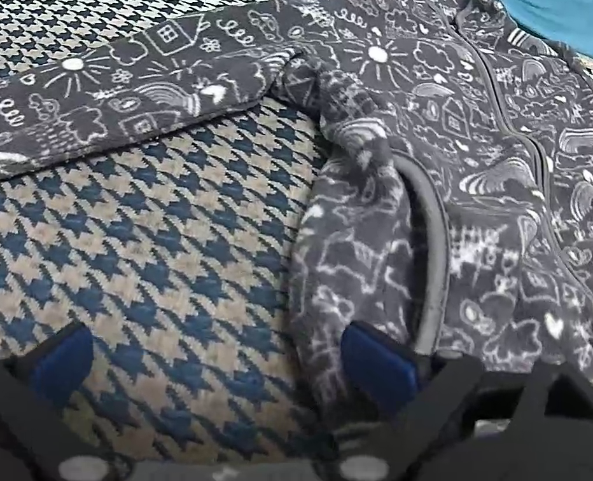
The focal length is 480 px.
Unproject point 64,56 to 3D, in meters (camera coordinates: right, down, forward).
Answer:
(-0.176, -0.144, 0.315)

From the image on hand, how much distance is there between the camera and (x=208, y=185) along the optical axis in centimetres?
24.8

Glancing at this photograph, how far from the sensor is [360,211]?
0.661ft

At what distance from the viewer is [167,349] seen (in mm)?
180

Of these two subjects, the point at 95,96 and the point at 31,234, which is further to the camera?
the point at 95,96

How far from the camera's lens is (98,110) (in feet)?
0.81

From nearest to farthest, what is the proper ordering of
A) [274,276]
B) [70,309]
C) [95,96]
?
[70,309] < [274,276] < [95,96]

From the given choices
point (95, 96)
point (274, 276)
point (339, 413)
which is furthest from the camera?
point (95, 96)

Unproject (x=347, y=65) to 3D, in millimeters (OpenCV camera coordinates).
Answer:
(41, -128, 334)

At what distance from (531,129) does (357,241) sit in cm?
25.1

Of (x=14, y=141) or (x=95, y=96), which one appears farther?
(x=95, y=96)

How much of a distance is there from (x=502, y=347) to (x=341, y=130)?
139 millimetres

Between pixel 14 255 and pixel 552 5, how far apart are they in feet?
2.10

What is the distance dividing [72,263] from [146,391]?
7.1 cm

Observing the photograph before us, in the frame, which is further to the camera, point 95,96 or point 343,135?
point 95,96

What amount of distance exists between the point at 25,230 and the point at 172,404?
0.371 feet

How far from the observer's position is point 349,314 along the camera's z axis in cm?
17.6

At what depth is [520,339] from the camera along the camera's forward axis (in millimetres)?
194

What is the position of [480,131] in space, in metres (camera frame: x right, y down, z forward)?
(0.142, -0.080, 0.335)

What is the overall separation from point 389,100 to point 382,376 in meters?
0.22

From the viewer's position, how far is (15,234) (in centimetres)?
19.9

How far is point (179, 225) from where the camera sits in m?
0.23

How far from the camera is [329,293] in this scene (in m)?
0.18
